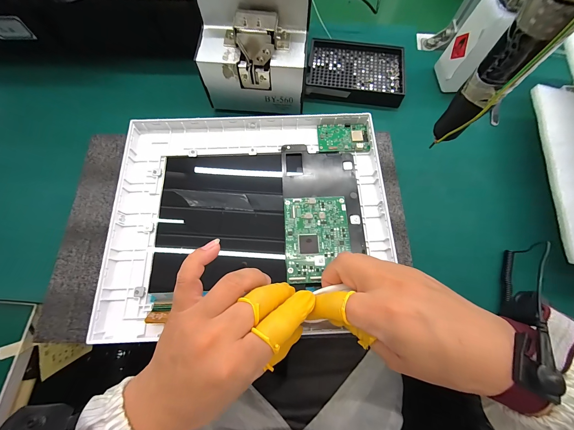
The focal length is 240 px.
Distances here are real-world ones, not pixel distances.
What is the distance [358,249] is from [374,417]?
11.05 inches

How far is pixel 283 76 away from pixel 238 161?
0.751 meters

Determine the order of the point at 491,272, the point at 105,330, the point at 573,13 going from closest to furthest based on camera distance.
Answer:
the point at 573,13, the point at 105,330, the point at 491,272

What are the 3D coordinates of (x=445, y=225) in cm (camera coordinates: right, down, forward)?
(19.2, 1.3, 29.6)

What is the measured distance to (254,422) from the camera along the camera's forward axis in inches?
14.17

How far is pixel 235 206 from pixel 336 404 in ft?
2.965

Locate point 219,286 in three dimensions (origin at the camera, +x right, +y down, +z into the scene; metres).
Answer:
(-0.049, 0.053, 0.178)

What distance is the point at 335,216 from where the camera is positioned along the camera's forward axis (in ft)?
0.895

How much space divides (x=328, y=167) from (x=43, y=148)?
2.047 feet

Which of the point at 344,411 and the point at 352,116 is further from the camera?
the point at 344,411

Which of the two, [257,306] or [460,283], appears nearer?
[257,306]

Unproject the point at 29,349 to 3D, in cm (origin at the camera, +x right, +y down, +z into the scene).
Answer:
(-29.3, 15.3, 27.7)

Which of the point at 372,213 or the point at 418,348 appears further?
the point at 372,213

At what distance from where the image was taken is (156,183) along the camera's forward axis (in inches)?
11.57

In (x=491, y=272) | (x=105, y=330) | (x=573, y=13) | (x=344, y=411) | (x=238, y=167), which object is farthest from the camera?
(x=238, y=167)

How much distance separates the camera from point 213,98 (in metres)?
0.322

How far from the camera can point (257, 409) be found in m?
0.368

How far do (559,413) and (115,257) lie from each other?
1.220ft

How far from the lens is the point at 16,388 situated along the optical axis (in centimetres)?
26.8

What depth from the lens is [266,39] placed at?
25.8 centimetres

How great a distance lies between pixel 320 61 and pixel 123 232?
35.0 centimetres

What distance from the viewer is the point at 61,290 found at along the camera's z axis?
0.861 feet

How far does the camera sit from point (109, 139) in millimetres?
324
